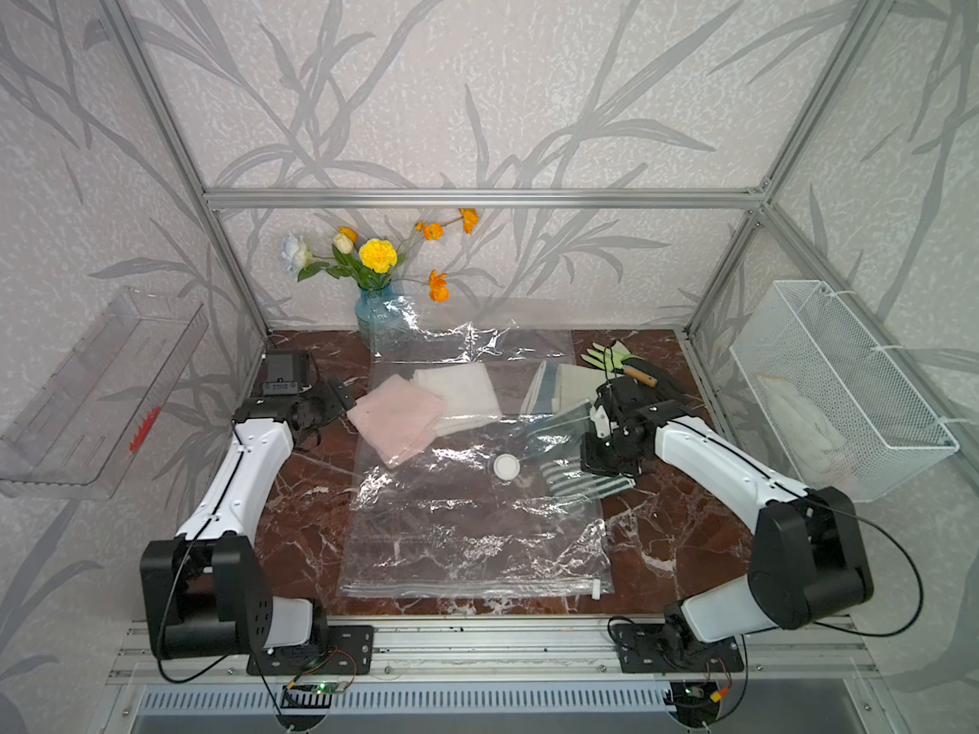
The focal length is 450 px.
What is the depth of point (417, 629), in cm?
78.2
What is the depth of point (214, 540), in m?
0.428
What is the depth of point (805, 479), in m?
0.729
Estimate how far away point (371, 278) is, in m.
1.031
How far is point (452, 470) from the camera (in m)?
0.943
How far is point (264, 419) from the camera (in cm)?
57.7
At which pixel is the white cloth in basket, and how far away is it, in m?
(820, 452), 0.751 m
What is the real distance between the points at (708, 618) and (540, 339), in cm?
65.5
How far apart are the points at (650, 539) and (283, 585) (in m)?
0.698
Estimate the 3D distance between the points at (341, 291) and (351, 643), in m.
0.798
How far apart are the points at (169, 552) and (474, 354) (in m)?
0.780
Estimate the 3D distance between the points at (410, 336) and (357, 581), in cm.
53.9
